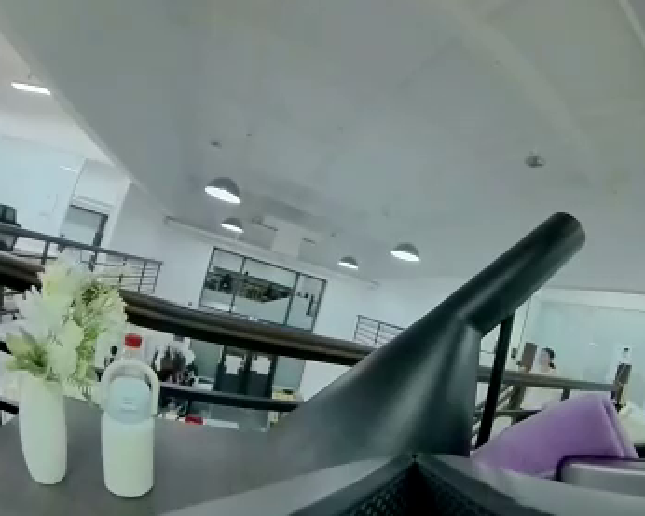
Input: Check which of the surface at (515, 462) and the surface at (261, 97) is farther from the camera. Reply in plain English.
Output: Looking at the surface at (515, 462) and the surface at (261, 97), the one further back is the surface at (261, 97).
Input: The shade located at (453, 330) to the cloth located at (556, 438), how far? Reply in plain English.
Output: The distance separating the shade located at (453, 330) and the cloth located at (556, 438) is roughly 10.2 cm.
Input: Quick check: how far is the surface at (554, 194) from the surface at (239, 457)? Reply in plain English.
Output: The surface at (554, 194) and the surface at (239, 457) sit about 430.1 cm from each other.
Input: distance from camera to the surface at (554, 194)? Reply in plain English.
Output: The surface at (554, 194) appears at a camera distance of 297.3 cm.
